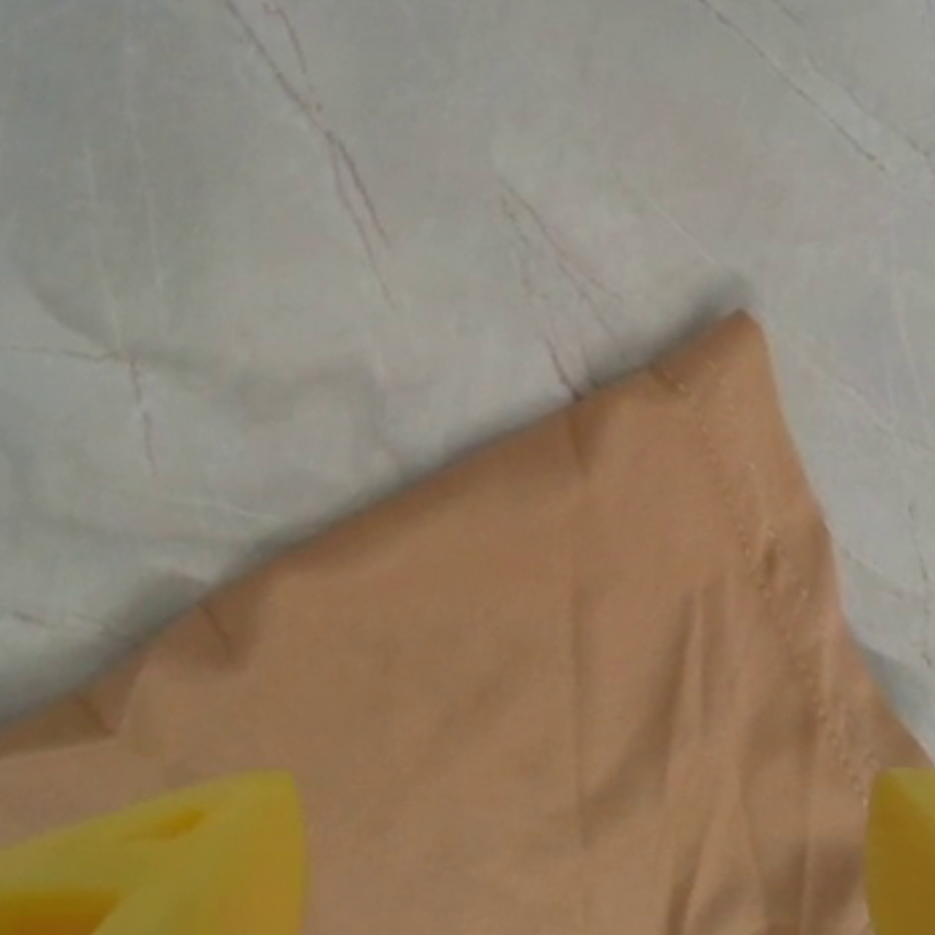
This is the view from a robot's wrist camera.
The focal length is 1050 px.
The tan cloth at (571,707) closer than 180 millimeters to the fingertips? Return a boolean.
true
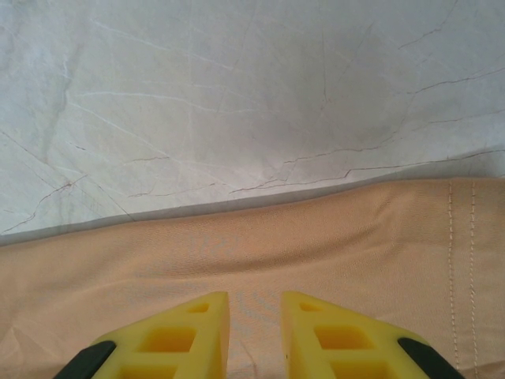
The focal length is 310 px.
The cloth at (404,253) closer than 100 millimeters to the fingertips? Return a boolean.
true
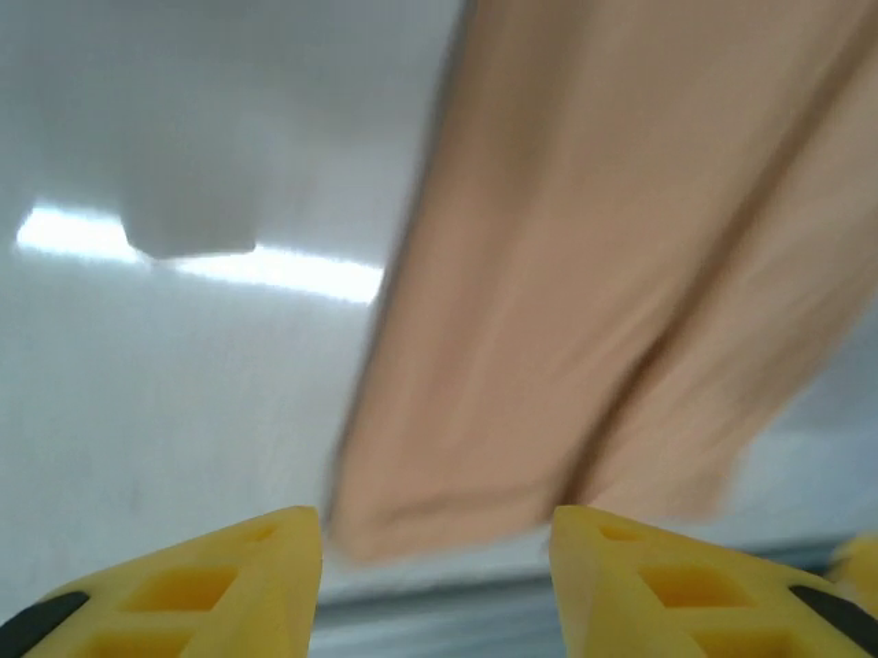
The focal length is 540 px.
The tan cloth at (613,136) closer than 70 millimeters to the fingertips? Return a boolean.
false
